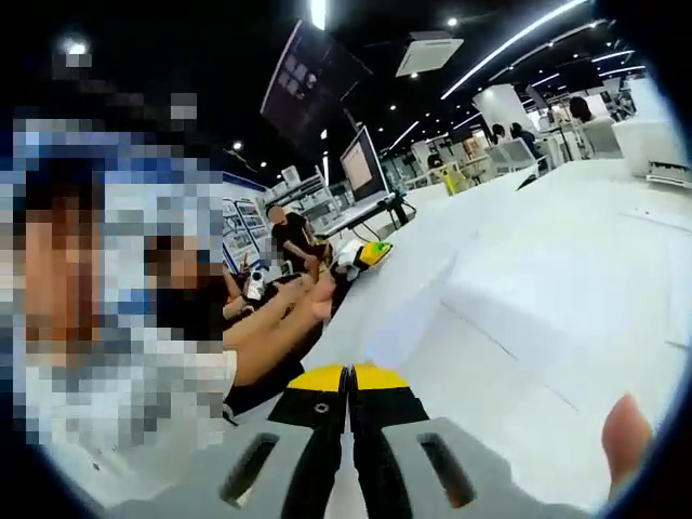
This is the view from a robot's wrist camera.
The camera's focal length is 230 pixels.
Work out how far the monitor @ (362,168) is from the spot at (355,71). 36.3 centimeters.
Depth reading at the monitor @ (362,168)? 78.8 centimeters.
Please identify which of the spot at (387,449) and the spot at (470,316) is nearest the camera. The spot at (387,449).
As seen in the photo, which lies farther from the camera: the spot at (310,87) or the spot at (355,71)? The spot at (310,87).
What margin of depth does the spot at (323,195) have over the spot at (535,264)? 418.7 centimeters.
